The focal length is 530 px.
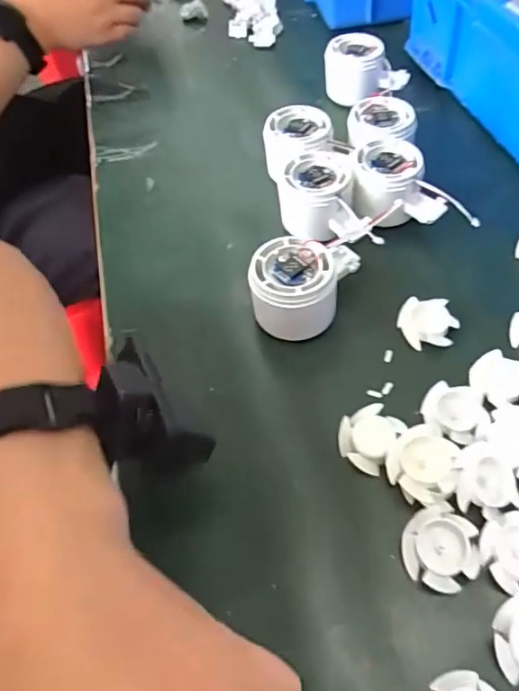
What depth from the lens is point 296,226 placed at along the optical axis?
1.359 ft

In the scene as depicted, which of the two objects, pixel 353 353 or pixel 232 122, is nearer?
pixel 353 353

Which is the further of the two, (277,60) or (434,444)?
(277,60)

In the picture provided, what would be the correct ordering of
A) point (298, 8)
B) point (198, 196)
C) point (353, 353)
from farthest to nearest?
point (298, 8) → point (198, 196) → point (353, 353)

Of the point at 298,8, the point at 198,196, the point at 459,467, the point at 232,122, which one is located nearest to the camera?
the point at 459,467

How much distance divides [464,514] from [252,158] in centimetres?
37.2

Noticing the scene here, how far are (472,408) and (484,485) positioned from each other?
0.168ft

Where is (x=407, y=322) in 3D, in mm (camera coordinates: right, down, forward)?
(108, -17, 373)

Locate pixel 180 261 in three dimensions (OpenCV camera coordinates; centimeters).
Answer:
(-6.0, -6.9, 43.5)

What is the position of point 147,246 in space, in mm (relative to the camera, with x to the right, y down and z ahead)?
(-88, -83, 447)

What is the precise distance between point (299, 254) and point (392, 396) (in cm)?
11.5

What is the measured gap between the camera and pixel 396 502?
311mm

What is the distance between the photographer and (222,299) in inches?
16.11

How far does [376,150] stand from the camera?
41.6 cm

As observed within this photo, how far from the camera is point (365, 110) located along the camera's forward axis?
0.444m

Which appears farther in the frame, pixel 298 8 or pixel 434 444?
pixel 298 8

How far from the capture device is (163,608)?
8.13 inches

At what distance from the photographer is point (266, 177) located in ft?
1.591

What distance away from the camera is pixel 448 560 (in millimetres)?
286

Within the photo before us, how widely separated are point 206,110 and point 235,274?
0.797ft

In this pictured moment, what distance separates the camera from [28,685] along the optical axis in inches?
7.03

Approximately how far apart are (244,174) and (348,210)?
0.474ft

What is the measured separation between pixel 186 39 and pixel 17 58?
8.39 inches
